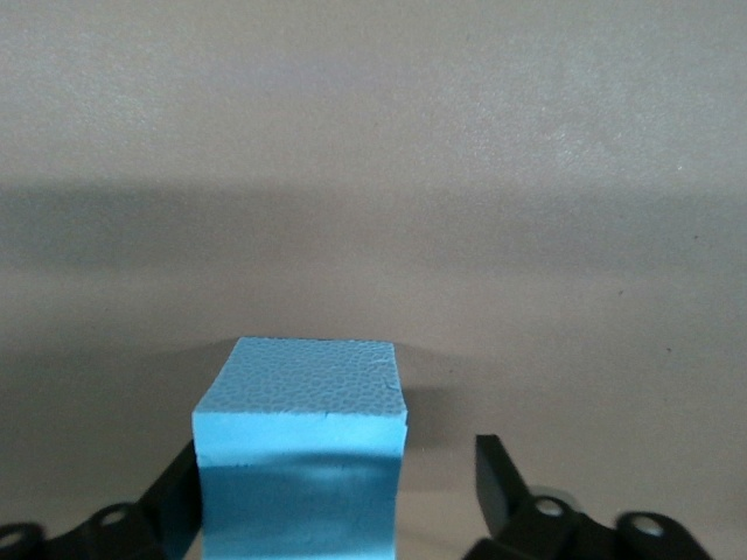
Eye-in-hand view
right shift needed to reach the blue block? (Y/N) N
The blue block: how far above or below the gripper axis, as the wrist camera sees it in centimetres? Moving 2.6cm up aligns it.
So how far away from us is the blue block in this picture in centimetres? Close to 12.2cm.
